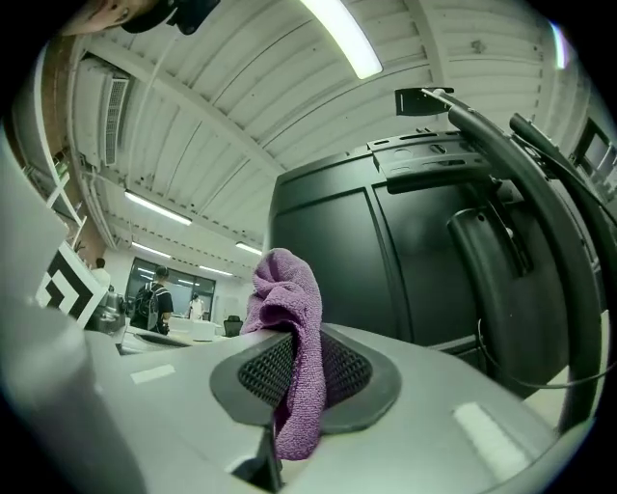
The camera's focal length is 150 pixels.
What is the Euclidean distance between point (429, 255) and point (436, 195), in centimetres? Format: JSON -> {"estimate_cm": 13.8}
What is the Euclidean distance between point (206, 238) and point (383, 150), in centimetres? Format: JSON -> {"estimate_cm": 411.3}
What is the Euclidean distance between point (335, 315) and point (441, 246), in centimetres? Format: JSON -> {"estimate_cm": 21.1}
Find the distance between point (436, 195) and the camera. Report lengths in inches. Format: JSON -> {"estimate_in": 9.1}
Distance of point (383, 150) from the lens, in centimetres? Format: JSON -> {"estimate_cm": 22.1}
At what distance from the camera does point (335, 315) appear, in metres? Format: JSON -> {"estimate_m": 0.222}
